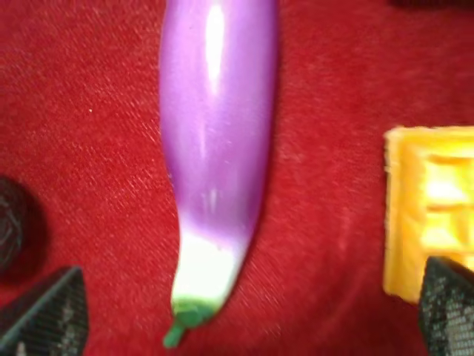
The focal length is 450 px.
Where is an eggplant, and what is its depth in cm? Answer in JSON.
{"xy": [214, 133], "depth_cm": 18.6}
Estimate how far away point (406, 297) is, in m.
0.22
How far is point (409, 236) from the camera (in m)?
0.21
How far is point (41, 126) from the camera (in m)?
0.23
